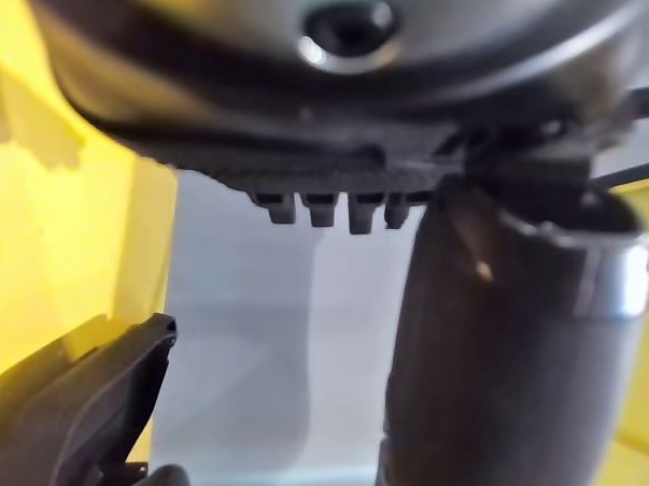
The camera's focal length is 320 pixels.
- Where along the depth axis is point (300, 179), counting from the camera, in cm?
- 6.9 centimetres.
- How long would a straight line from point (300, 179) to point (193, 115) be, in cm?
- 2.4 centimetres.
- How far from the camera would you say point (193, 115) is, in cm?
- 5.1 centimetres.
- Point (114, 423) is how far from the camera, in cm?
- 7.1 centimetres.
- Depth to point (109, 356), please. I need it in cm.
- 7.5 centimetres.
